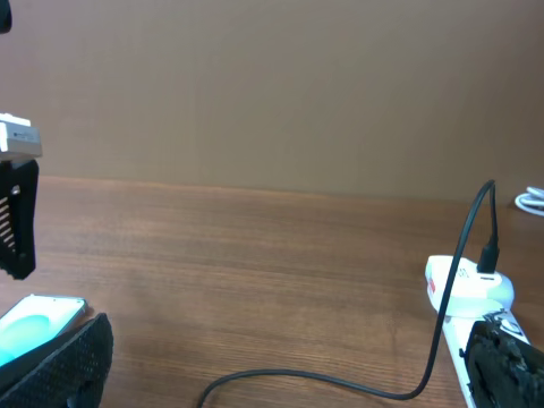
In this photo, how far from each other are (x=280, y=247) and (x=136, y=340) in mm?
207

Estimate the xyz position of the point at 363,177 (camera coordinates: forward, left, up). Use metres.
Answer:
(0.618, -0.156, 0.045)

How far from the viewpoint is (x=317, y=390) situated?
289 millimetres

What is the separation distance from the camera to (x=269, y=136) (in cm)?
61.0

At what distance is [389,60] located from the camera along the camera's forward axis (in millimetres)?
532

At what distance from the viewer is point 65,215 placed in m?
0.56

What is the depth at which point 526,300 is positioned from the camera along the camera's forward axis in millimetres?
382

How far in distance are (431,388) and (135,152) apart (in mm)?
573

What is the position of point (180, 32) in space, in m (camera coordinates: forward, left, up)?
(0.558, 0.137, 0.259)

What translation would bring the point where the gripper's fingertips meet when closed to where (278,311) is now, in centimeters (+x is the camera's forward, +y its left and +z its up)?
(27.6, -0.2, -7.3)

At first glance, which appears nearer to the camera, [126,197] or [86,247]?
[86,247]

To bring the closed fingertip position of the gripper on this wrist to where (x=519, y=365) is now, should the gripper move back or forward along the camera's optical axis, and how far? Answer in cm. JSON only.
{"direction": "back", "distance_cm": 2.4}

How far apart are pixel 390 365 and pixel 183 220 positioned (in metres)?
0.35

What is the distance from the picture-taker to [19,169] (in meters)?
0.24

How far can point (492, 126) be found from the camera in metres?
0.55

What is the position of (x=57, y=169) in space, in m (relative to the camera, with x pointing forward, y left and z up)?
(0.695, 0.396, 0.064)

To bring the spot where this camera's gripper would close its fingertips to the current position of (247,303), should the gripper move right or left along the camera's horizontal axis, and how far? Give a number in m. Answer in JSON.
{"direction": "left", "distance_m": 0.029}

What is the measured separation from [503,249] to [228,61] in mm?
479

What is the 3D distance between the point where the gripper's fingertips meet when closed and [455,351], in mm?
280

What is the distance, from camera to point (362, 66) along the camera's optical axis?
0.54 metres

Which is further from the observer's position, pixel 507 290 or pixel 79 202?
pixel 79 202

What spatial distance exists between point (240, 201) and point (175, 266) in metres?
0.19

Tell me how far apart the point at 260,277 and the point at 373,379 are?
0.17 m

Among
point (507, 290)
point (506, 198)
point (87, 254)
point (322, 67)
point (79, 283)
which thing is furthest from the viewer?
point (506, 198)

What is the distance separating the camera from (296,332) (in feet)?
1.13

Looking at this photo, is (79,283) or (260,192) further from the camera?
(260,192)

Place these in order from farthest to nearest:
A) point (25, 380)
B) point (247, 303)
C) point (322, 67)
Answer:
1. point (322, 67)
2. point (247, 303)
3. point (25, 380)
